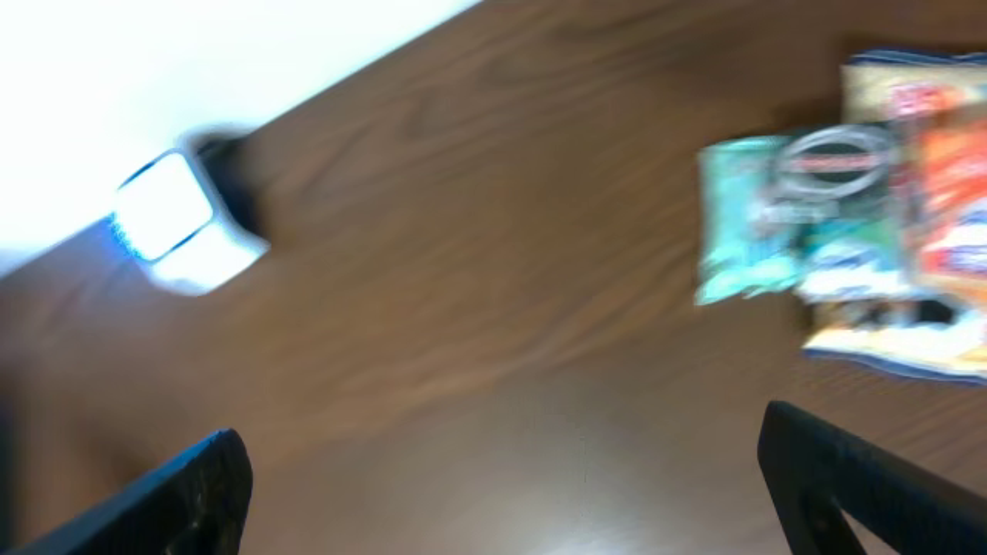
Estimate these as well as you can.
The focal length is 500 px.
- By how much, and which way, is the pale green packet off to the side of the gripper?
A: left by 18.3 cm
B: right by 18.3 cm
- B
- How far must I push the gripper forward so the fingertips line up with the pale green packet?
A: 25.5 cm
B: 13.9 cm
- A
